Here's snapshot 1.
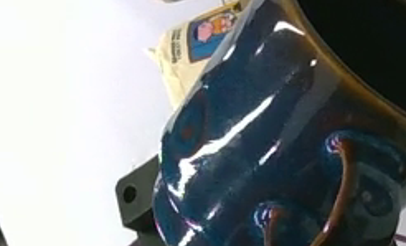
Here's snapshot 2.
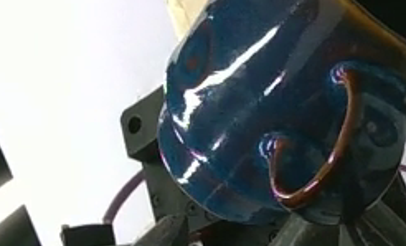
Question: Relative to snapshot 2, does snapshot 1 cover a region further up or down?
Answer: Up.

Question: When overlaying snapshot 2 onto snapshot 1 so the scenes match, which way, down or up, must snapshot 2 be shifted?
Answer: Down.

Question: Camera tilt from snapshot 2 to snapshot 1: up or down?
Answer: Up.

